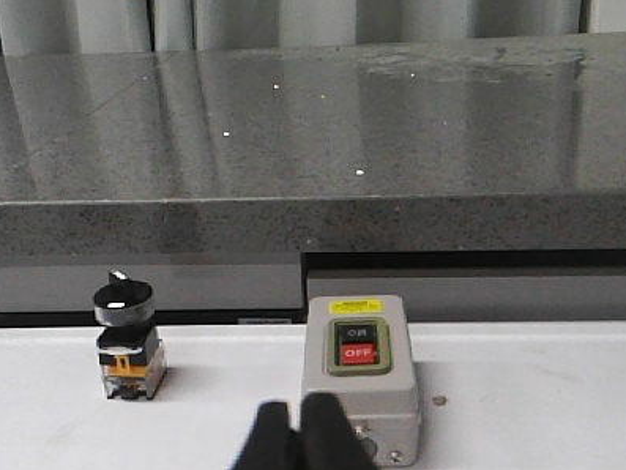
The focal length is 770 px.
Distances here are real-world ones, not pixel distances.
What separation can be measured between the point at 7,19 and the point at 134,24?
0.183m

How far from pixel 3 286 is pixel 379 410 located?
30.8 cm

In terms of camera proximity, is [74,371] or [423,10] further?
[423,10]

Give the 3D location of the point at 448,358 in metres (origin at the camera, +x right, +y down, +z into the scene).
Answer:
(0.085, 0.078, 0.490)

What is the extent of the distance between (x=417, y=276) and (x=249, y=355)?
12.4cm

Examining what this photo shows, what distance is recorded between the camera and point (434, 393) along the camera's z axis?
45.7cm

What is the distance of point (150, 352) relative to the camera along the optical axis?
45.7cm

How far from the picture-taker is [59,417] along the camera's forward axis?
45.0 centimetres

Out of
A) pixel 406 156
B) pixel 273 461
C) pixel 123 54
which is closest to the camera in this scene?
pixel 273 461

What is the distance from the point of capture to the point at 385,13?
3.681 ft

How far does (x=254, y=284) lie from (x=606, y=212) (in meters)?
0.233

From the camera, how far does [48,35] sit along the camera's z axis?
112.7 cm

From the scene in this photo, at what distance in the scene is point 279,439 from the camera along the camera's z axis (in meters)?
0.097

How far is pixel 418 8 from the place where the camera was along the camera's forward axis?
111.4 centimetres

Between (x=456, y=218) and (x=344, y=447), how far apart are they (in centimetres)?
41.1

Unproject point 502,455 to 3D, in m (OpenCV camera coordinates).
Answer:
(0.098, 0.114, 0.405)

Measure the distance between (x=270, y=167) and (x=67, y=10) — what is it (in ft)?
2.283

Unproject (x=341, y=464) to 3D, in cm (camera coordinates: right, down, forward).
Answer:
(0.3, 2.7, 9.1)

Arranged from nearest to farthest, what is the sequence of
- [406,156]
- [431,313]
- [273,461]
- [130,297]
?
[273,461] < [130,297] < [431,313] < [406,156]

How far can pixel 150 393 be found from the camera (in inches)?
18.18

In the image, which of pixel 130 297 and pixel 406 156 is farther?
pixel 406 156

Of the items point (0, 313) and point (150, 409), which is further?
point (0, 313)

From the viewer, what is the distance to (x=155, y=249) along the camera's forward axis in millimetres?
517
